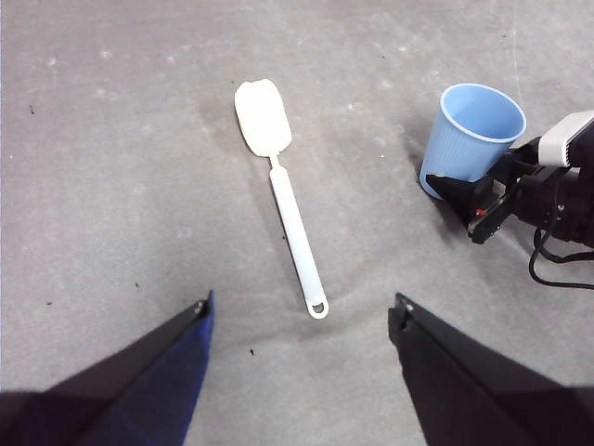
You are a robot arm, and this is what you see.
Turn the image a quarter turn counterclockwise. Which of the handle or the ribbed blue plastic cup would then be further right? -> The handle
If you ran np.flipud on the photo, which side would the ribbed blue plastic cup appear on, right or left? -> Right
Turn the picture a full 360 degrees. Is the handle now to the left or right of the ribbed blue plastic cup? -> Left
